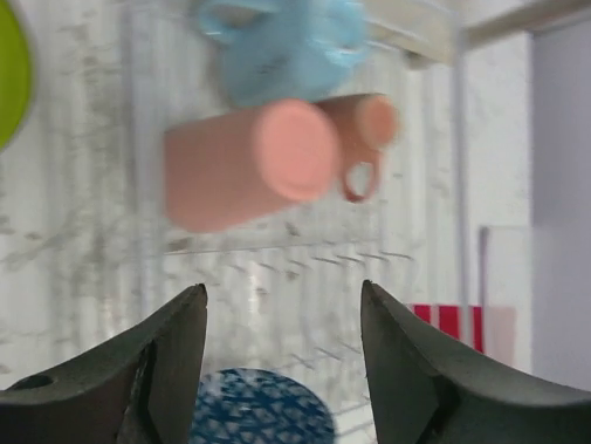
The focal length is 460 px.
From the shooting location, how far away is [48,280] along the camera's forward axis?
0.314m

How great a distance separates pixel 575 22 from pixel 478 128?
0.306m

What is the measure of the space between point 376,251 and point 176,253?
0.805 feet

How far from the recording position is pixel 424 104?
1.950ft

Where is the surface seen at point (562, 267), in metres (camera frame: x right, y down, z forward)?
(0.457, 0.079, 0.786)

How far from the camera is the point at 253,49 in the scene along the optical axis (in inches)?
13.60

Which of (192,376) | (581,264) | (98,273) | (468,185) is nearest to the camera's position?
(192,376)

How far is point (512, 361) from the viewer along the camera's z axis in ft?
2.355

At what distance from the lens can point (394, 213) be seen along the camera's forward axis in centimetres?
55.0

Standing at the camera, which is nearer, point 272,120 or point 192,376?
point 192,376

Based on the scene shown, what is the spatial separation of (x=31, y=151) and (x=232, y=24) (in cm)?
17.9

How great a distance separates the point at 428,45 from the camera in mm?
494

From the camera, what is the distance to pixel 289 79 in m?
0.335

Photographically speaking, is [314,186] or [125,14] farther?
[125,14]

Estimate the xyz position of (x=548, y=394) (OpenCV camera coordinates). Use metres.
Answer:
(0.035, 0.024, 0.063)

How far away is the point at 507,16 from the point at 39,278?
0.494 meters

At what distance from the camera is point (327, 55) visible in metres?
0.314

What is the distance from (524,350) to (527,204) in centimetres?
24.2

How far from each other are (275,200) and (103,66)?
7.28 inches

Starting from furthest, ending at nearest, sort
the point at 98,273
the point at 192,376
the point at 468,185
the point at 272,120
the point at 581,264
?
the point at 581,264
the point at 468,185
the point at 98,273
the point at 272,120
the point at 192,376

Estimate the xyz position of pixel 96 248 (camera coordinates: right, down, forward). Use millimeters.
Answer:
(-147, 20, 335)

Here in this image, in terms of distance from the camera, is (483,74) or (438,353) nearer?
(438,353)

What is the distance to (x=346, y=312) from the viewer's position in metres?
0.497
